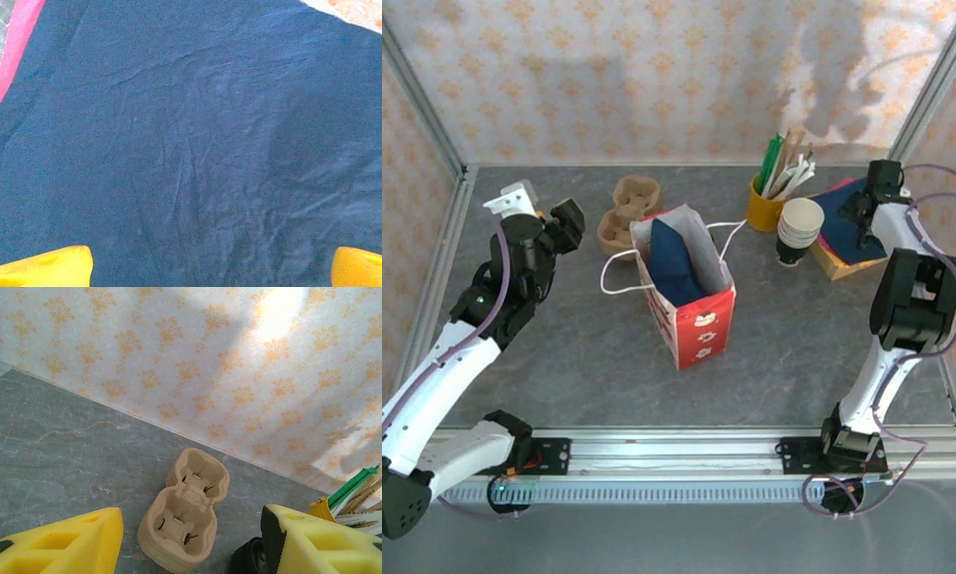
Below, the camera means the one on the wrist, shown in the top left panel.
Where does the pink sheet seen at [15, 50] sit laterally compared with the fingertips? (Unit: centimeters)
Roughly 10.2 cm to the left for the pink sheet seen at [15, 50].
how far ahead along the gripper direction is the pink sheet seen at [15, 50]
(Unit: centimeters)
About 8.7 cm.
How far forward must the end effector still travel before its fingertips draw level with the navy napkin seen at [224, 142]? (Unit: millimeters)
About 44 mm along the axis.
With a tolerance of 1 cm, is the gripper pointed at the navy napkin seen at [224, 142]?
no
